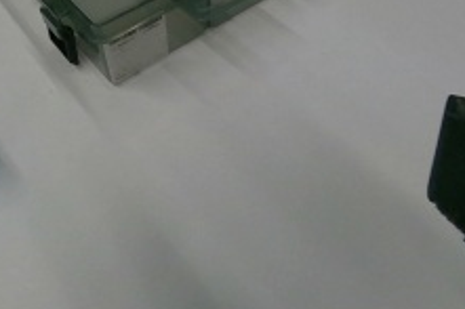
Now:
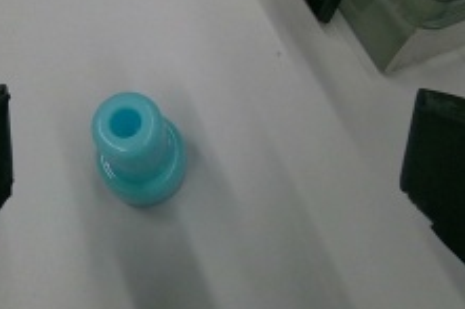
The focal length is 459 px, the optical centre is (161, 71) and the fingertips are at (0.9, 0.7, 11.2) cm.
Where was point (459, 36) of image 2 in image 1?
[145, 50]
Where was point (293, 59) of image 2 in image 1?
[61, 91]
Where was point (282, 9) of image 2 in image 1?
[53, 64]
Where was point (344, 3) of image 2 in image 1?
[79, 48]
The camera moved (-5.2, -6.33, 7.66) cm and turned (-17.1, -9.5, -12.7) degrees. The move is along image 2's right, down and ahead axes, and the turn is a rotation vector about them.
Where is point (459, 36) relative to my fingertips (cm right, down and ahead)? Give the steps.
Same point in image 1: (145, 50)
Lens distortion: small
Corrected for the turn = (145, 50) rotated by (17.1, 9.5, 12.7) degrees = (244, -88)
Disparity in x = 244 - 459 = -215 px
Pixels from centre = 244 - 161 = 83 px
Depth = (focal length * move right - pixels from centre * move ahead) / disparity = (459 * (-5.2) - 83 * 7.66) / (-215) = (-2386.8 - 635.78) / (-215) = -3022.58 / (-215) = 14.1 cm
Right of the camera = (x - centre x) * depth / focal length = (459 - 161) * 14.1 / 459 = 9.2 cm
Down from the camera = (y - centre y) * depth / focal length = (36 - 71) * 14.1 / 459 = -1.1 cm
Offset = (right, down, depth) - fingertips = (9.2, -1.1, 14.1) - (0.9, 0.7, 11.2) = (8.3, -1.8, 2.9) cm
Between the fingers? no
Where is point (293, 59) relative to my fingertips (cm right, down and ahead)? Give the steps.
Same point in image 1: (61, 91)
Lens distortion: small
Corrected for the turn = (61, 91) rotated by (17.1, 9.5, 12.7) degrees = (150, -61)
Disparity in x = 150 - 293 = -143 px
Pixels from centre = 150 - 161 = -11 px
Depth = (focal length * move right - pixels from centre * move ahead) / disparity = (459 * (-5.2) - (-11) * 7.66) / (-143) = (-2386.8 - (-84.26)) / (-143) = -2302.54 / (-143) = 16.1 cm
Right of the camera = (x - centre x) * depth / focal length = (293 - 161) * 16.1 / 459 = 4.6 cm
Down from the camera = (y - centre y) * depth / focal length = (59 - 71) * 16.1 / 459 = -0.4 cm
Offset = (right, down, depth) - fingertips = (4.6, -0.4, 16.1) - (0.9, 0.7, 11.2) = (3.7, -1.1, 4.9) cm
Between the fingers? no
